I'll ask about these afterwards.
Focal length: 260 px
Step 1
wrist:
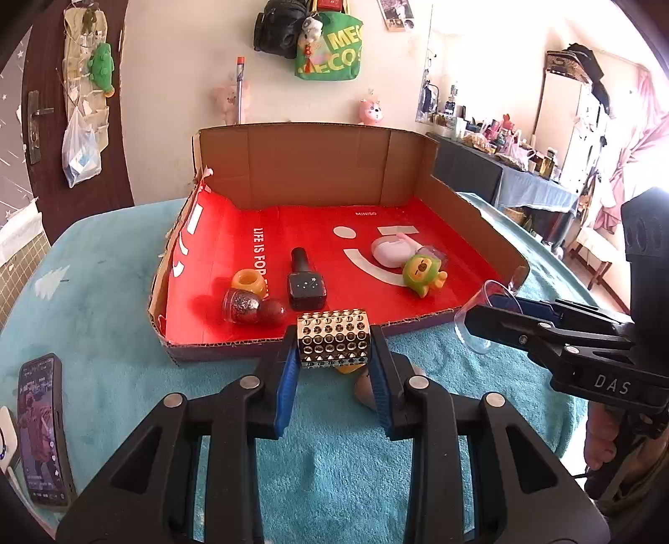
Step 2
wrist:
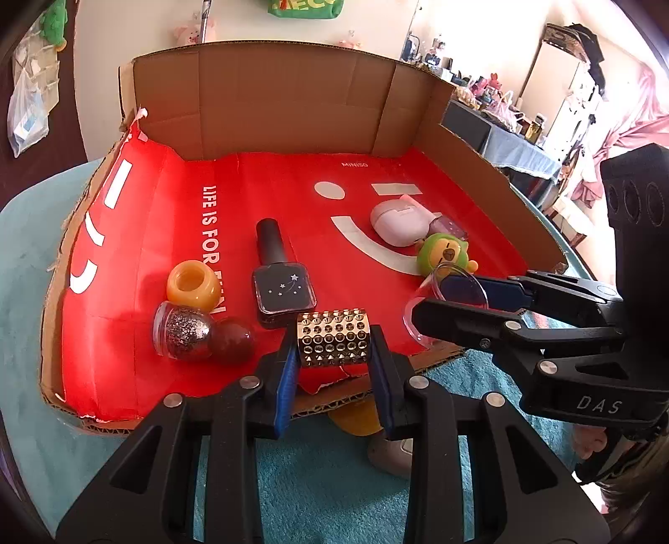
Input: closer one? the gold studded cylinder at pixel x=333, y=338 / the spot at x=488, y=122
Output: The gold studded cylinder at pixel x=333, y=338 and the spot at x=488, y=122 differ in depth, and the closer of them is the gold studded cylinder at pixel x=333, y=338.
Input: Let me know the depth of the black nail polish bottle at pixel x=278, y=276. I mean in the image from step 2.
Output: The black nail polish bottle at pixel x=278, y=276 appears at a camera distance of 148mm.
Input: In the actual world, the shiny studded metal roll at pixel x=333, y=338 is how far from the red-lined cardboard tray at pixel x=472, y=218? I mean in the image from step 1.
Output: Measured point to point, the shiny studded metal roll at pixel x=333, y=338 and the red-lined cardboard tray at pixel x=472, y=218 are 294mm apart.
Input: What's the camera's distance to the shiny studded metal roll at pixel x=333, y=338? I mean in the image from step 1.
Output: In camera coordinates, the shiny studded metal roll at pixel x=333, y=338 has a depth of 99mm.
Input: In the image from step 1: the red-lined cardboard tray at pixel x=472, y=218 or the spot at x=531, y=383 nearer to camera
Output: Between the red-lined cardboard tray at pixel x=472, y=218 and the spot at x=531, y=383, the one that comes first in depth is the spot at x=531, y=383.
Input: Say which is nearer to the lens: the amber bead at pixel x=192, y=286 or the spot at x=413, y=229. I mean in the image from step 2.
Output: Looking at the amber bead at pixel x=192, y=286 and the spot at x=413, y=229, what sits nearer the lens is the amber bead at pixel x=192, y=286.
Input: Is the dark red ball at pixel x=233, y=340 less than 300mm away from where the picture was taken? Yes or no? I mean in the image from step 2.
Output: yes
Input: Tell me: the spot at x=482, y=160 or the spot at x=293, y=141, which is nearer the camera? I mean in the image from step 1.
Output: Between the spot at x=482, y=160 and the spot at x=293, y=141, the one that comes first in depth is the spot at x=293, y=141.
